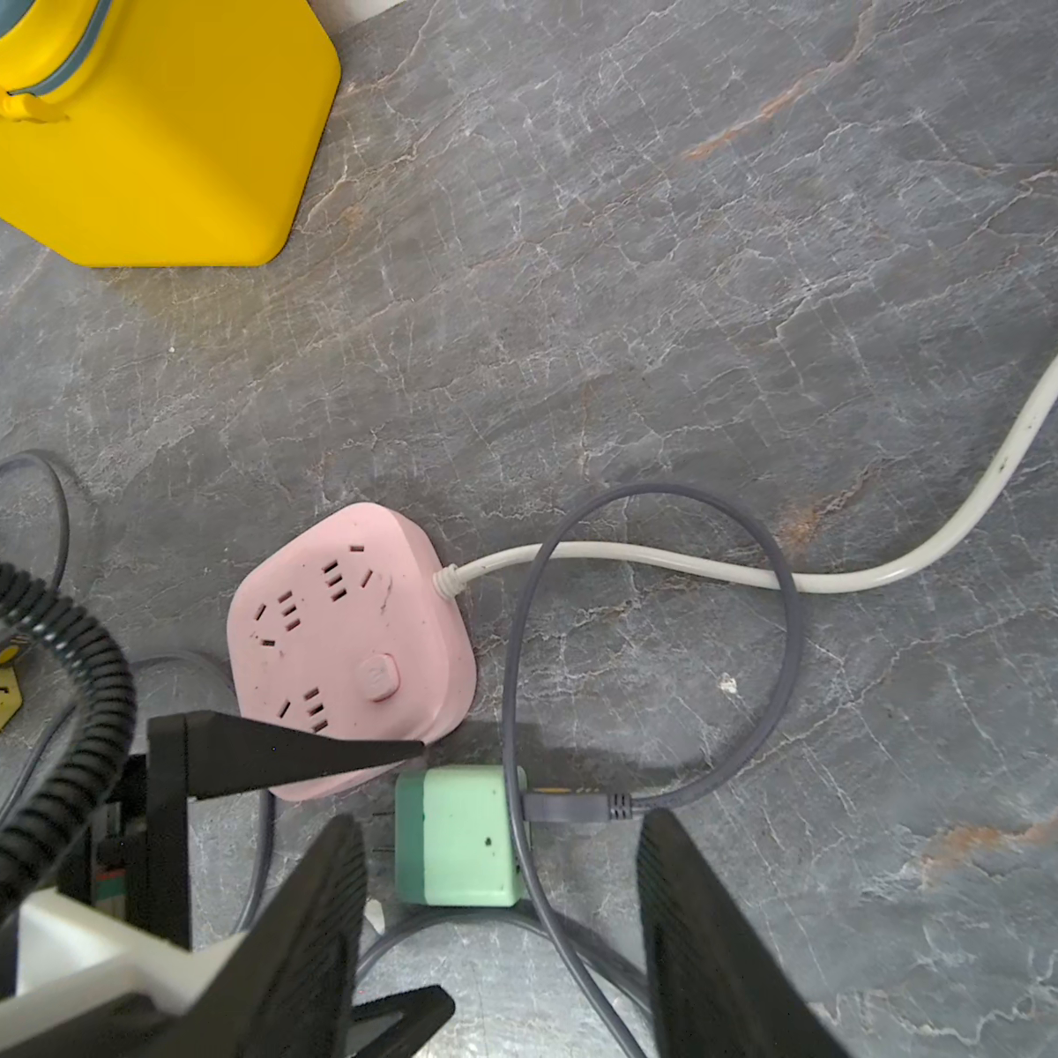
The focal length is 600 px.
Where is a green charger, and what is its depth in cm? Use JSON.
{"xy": [456, 868], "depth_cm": 20.6}
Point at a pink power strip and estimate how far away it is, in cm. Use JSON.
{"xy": [350, 644], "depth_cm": 23.8}
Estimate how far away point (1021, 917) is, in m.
0.17
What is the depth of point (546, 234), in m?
0.29
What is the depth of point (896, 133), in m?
0.24
